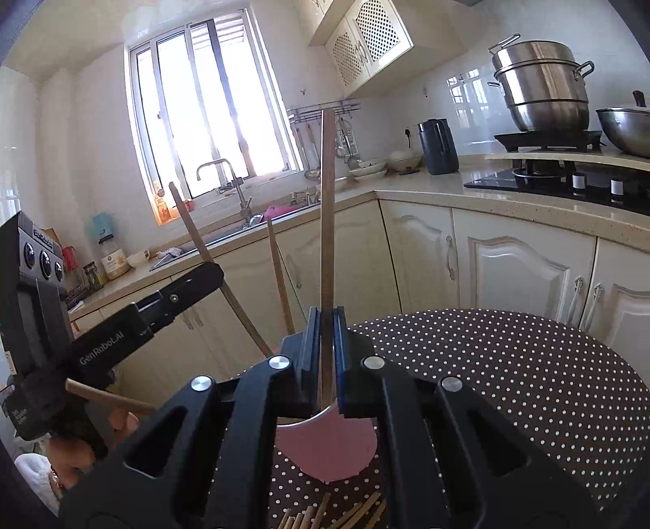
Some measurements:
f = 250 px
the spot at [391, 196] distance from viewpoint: 86 centimetres
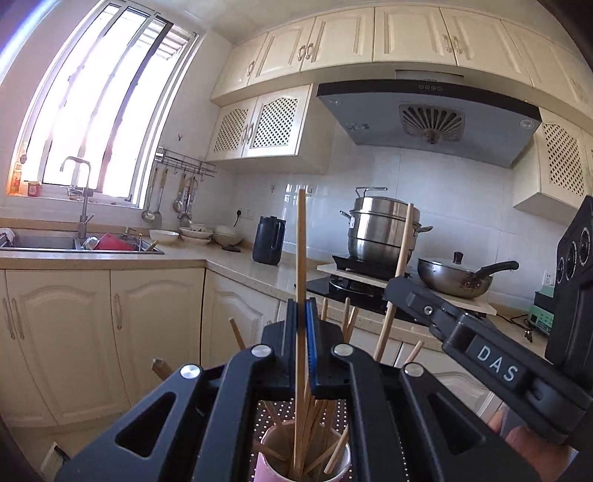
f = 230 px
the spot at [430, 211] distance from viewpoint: 100 centimetres
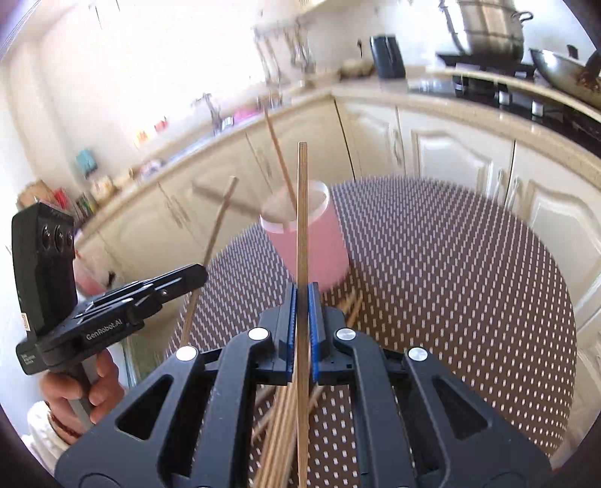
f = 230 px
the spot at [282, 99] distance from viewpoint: 102 centimetres
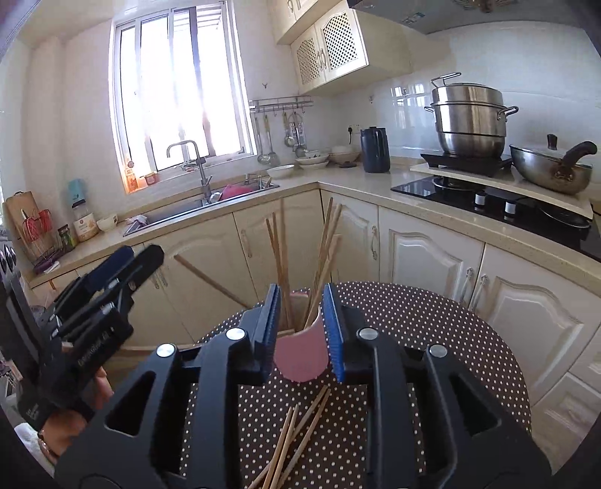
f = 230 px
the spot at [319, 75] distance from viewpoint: 120 centimetres
